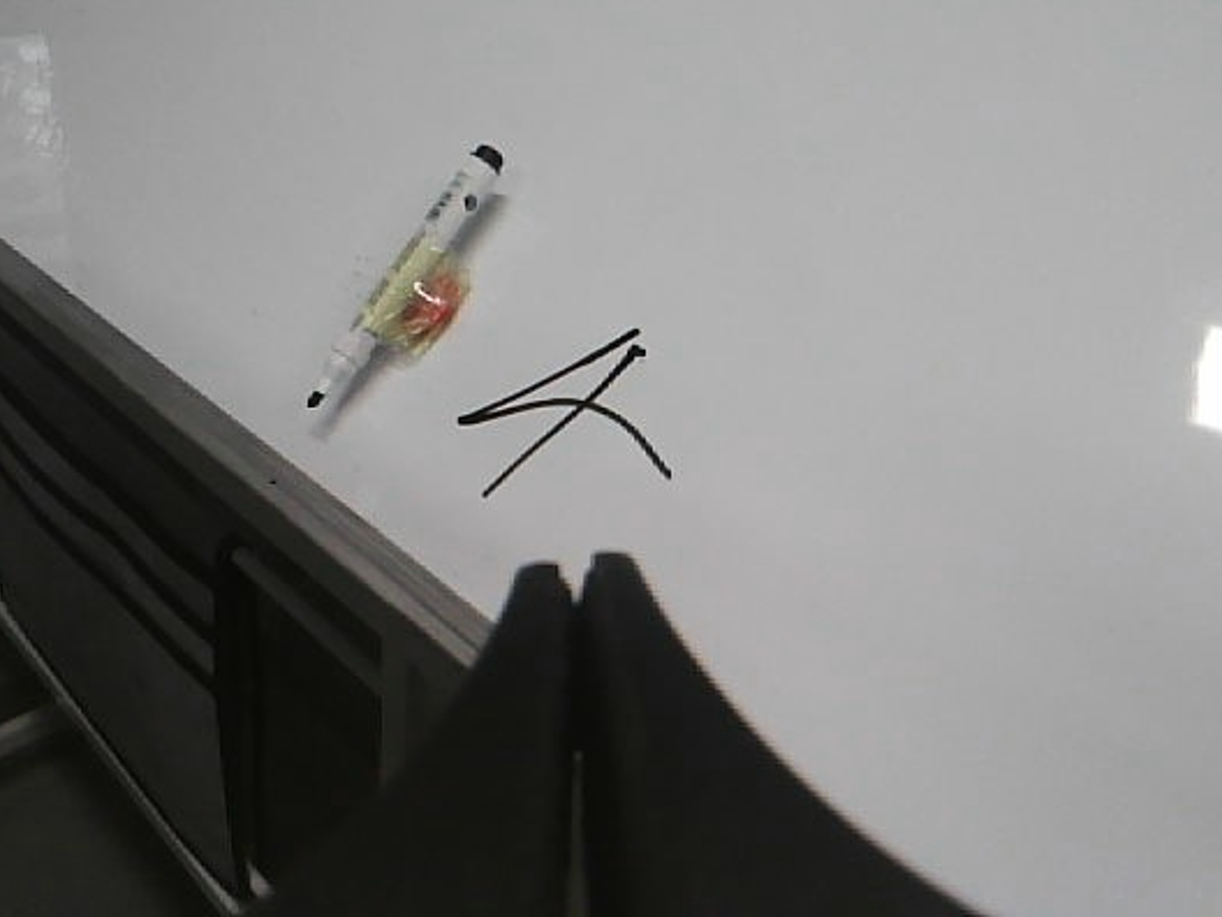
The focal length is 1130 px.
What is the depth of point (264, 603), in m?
0.630
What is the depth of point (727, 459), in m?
0.392
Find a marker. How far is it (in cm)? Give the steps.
Pixel: (378, 320)
Edge pixels: (332, 400), (502, 160)
Span in the image = sqrt((502 - 332)^2 + (400 - 160)^2) = 294 px
Actual span ≈ 12.5 cm
Depth = focal length * actual span / span in the image = 1130 * 12.5 / 294 = 48.0 cm
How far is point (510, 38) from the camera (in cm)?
53.4
